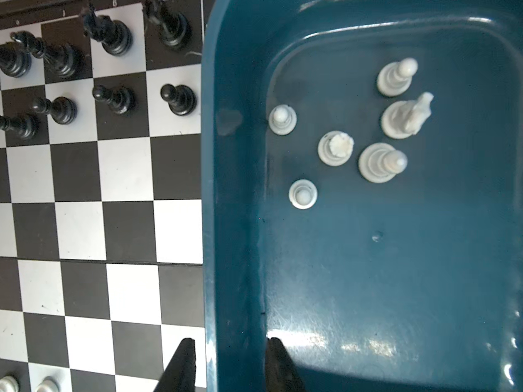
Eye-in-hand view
Would pushing the white pawn located at (395, 78) toward the gripper mean moving it rightward in the camera's view?
=> No
Were the small black pawn located at (179, 95) swapped with the white pawn located at (395, 78), would the small black pawn located at (179, 95) move toward the left side of the frame?
=> No
